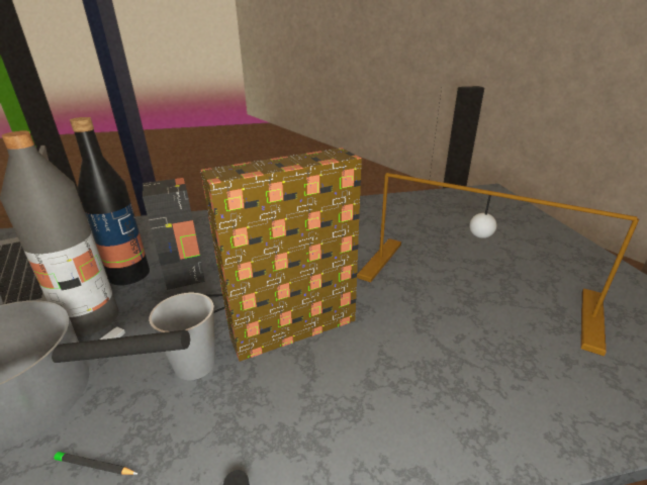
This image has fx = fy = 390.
Query: If you measured straight from the box @ (285, 246) to the cup @ (201, 334) with a ruler, what would you get? Give it in cm. Number only.
Result: 15.9
Query: For this image, is the camera closer to the ball @ (482, 225) or not, when compared with the cup @ (201, 334)? (Y/N)
Result: N
Query: What's the straight distance from the pencil @ (93, 464) over to the spot at (279, 318)? Give it in cm. Number only.
Result: 27.1
Query: The box @ (285, 246) is how far from the camera? Give it in cm. Number only.
Result: 51.4
Query: What's the z-distance of the pencil @ (93, 464) from the camera? Give it in cm. Number only.
Result: 43.3
Query: How far are the ball @ (482, 225) and the spot at (450, 162) from each other? Give it in cm. Number only.
Result: 113.0
